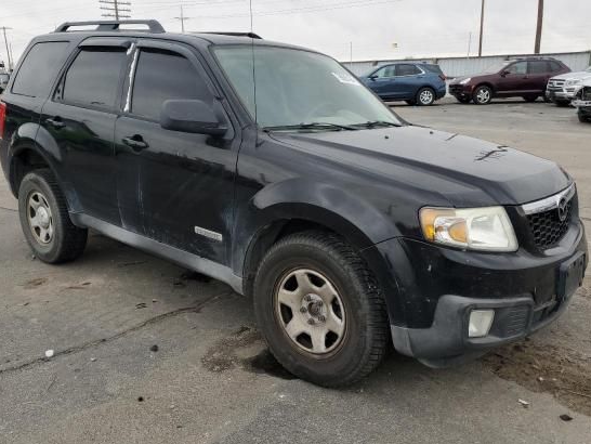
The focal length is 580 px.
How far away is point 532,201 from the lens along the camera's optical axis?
279 cm

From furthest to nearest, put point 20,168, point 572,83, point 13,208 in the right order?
point 572,83 → point 13,208 → point 20,168

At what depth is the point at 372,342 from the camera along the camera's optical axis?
9.00 ft

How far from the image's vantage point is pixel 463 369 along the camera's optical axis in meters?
3.22

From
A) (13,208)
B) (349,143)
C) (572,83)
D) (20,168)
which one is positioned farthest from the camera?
(572,83)

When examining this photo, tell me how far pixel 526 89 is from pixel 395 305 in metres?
22.7

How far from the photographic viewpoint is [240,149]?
320cm

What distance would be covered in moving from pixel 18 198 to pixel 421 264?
12.6ft

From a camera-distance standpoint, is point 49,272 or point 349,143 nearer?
point 349,143

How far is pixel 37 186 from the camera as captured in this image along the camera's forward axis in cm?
467

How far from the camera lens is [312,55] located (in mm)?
4304

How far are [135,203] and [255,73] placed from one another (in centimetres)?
116

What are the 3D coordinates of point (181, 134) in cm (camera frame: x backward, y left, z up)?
(-349, 69, 53)

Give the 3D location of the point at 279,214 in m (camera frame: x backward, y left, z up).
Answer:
(-2.98, 0.08, 0.04)

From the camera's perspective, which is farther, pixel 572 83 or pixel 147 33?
pixel 572 83

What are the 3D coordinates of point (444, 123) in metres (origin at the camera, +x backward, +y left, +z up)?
(-16.83, -4.31, 2.84)

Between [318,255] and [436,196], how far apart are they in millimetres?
625

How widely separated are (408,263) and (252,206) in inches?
36.9

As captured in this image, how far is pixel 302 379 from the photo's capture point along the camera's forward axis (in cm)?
307

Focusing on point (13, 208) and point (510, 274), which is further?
point (13, 208)

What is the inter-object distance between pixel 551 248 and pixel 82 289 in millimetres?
3216

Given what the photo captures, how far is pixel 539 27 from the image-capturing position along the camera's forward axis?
35.9m

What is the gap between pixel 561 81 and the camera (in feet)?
68.1
